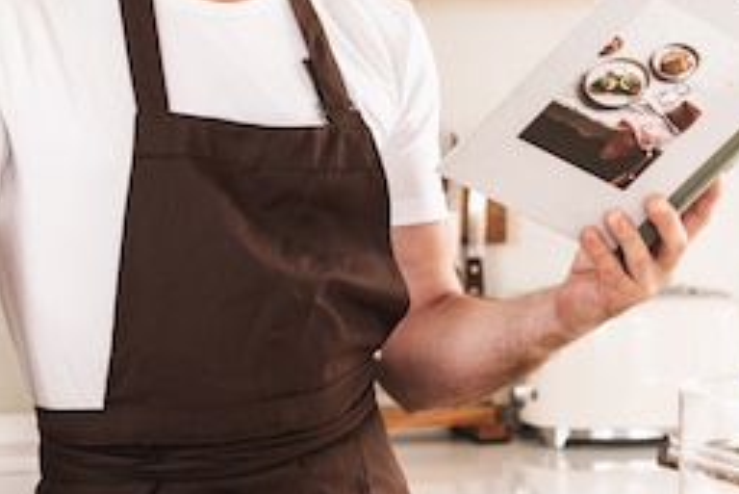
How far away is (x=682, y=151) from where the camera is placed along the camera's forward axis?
2382 millimetres

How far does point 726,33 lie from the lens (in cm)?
227

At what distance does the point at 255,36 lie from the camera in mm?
2784

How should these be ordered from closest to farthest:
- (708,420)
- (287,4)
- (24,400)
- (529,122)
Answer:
1. (708,420)
2. (529,122)
3. (287,4)
4. (24,400)

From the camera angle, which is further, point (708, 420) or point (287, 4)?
point (287, 4)

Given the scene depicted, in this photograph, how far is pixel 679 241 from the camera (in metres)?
2.45

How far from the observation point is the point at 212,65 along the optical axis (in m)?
2.73

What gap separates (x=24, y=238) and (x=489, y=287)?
177cm

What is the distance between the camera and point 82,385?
8.63 feet

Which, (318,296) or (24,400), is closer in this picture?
(318,296)

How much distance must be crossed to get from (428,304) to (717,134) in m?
0.65

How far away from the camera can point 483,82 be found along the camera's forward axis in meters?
4.28

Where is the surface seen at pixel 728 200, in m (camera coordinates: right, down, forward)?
(0.66, -0.09, 4.32)

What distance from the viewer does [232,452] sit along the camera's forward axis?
2605 mm

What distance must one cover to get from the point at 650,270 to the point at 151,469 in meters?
0.59

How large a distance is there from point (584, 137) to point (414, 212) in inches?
21.4

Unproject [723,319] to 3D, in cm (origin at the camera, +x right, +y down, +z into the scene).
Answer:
(61, 12, 404)

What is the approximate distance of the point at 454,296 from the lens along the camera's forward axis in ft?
9.57

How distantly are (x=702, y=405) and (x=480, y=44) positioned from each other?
2.40 metres

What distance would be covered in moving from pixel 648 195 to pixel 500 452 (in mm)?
1720

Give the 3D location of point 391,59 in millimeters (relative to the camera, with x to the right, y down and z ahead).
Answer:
(27, -234, 2919)

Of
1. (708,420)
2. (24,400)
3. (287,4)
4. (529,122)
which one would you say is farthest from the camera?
(24,400)

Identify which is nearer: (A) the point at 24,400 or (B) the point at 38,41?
(B) the point at 38,41
